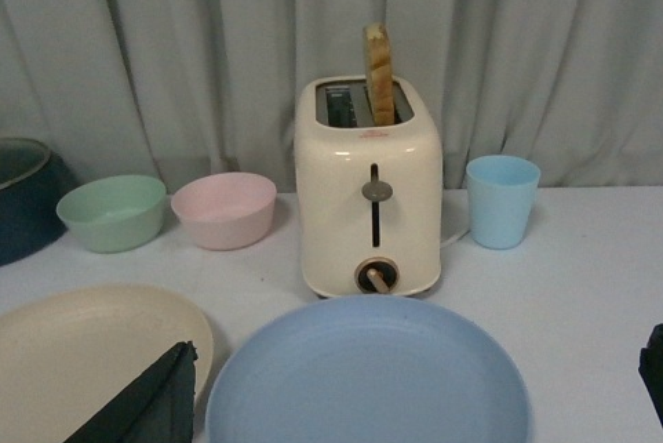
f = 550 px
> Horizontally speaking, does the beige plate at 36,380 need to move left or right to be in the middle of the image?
right
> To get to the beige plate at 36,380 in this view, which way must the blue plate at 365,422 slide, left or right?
left
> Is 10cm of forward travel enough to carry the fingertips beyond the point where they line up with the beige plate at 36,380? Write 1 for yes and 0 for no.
0
